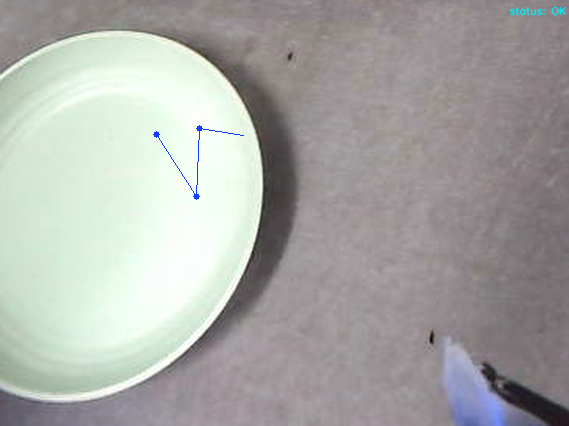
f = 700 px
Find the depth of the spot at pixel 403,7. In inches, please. 14.6 inches
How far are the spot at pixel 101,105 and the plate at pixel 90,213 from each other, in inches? 2.5 inches
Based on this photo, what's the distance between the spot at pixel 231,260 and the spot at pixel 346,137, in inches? 3.4 inches
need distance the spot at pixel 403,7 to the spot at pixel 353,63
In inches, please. 1.5 inches
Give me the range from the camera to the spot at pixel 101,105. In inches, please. 15.3 inches
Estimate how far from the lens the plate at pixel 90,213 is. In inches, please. 14.5 inches
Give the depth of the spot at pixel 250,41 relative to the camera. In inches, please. 15.2 inches
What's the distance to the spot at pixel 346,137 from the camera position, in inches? 14.1 inches
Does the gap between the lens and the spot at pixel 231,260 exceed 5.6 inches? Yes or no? yes
